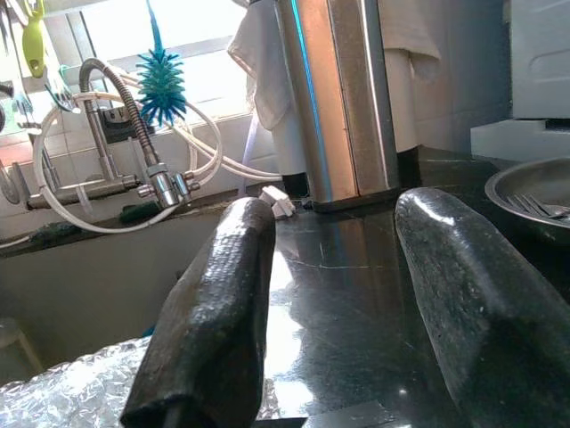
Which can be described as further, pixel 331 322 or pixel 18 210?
pixel 18 210

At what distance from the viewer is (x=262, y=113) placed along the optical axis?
480 millimetres

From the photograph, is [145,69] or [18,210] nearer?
[145,69]

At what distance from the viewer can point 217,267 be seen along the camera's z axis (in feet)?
0.205

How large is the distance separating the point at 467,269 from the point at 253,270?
3.8 cm

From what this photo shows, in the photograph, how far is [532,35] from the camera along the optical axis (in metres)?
0.436

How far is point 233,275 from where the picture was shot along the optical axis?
6.1 centimetres

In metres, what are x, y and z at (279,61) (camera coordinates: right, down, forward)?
(-0.007, -0.186, 0.455)

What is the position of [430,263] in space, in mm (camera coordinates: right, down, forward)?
(31, 12, 75)

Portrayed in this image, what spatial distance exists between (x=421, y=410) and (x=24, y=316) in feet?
2.198

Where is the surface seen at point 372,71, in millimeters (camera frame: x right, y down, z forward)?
(92, -142, 371)

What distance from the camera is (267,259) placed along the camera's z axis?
0.078 meters

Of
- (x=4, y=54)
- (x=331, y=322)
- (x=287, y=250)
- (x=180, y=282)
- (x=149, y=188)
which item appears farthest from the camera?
(x=4, y=54)

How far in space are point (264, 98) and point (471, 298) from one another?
0.445 metres

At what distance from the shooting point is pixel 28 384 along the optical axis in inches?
7.11

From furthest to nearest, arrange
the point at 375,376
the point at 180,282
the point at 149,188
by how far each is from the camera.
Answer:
the point at 149,188 → the point at 375,376 → the point at 180,282

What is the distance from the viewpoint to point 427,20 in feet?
1.536

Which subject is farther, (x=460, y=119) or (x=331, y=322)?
(x=460, y=119)

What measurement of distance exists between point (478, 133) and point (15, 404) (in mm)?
626

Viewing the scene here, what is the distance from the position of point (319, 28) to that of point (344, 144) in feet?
0.391

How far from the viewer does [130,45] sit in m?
0.637

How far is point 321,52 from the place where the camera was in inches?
14.44

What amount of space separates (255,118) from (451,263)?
0.556 metres
